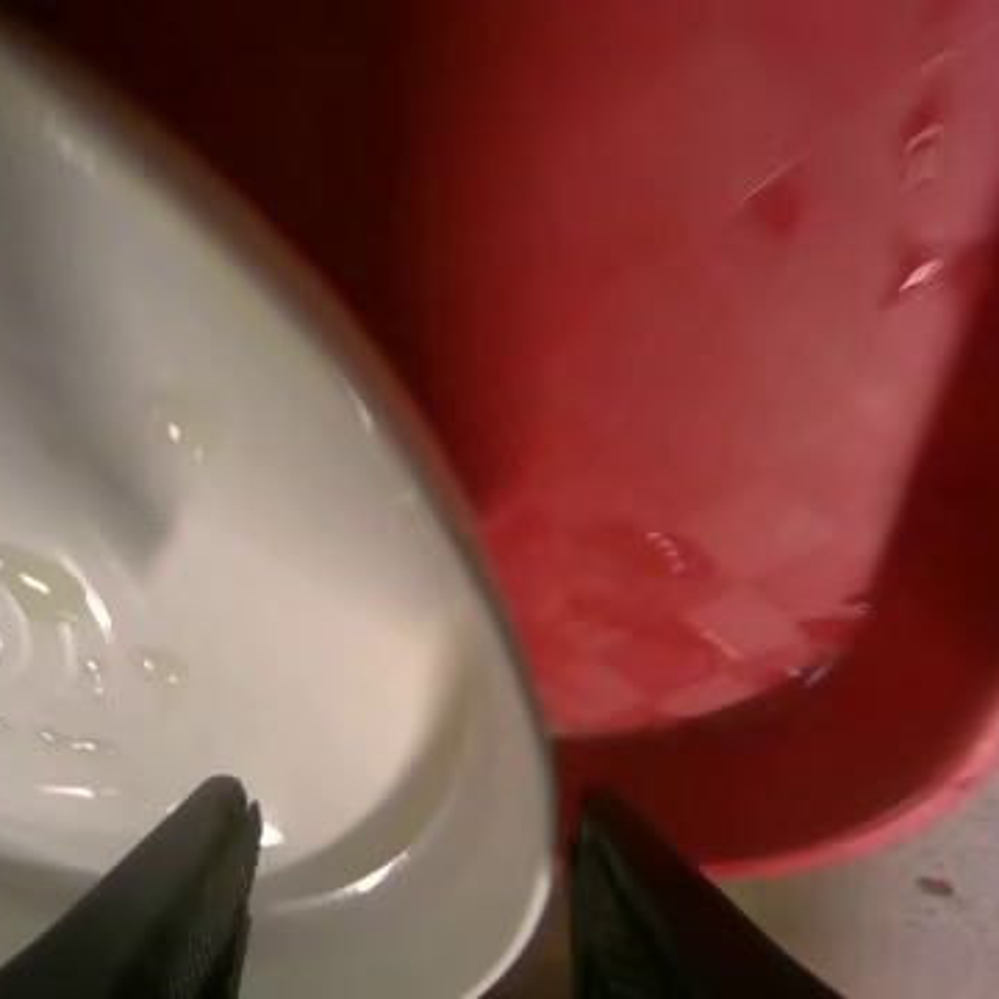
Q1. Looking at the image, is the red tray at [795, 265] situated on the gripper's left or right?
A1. right

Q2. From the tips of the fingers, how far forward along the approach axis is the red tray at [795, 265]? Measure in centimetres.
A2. 1.2 cm

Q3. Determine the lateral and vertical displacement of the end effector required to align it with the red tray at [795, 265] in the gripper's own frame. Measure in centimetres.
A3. right 3.6 cm, up 5.6 cm

